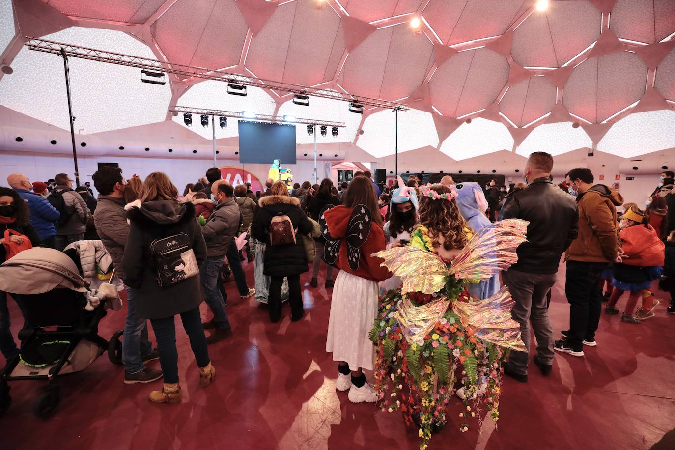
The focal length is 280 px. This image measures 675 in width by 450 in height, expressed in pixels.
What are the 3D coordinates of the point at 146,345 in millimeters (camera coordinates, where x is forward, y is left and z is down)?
(2771, 1864, 1175)

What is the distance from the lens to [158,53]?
1233cm

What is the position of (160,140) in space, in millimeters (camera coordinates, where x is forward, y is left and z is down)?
(13859, 8629, -4129)

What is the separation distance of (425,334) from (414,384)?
0.38m

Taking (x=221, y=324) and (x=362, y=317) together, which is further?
(x=221, y=324)

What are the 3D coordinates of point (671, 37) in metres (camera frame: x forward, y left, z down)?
(12.76, -14.97, -8.43)

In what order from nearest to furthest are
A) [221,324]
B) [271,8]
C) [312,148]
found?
[221,324] → [271,8] → [312,148]

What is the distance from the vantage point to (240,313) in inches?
150

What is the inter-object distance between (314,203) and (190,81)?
13263 millimetres

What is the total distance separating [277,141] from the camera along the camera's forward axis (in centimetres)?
1504

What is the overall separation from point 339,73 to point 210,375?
1600 cm

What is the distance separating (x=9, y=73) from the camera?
10.0 metres

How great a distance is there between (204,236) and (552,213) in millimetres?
3178

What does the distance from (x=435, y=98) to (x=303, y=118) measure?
7937 millimetres

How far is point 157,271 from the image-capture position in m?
1.94

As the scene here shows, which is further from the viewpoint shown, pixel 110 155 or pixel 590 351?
pixel 110 155

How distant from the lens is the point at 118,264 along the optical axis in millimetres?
2311

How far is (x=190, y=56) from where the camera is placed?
12500 mm

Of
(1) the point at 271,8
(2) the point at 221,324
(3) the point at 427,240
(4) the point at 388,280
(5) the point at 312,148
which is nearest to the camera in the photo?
(3) the point at 427,240

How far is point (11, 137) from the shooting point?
920 centimetres

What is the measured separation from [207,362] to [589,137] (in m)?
21.3

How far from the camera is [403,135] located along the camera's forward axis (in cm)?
1880

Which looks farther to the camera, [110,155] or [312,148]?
[312,148]
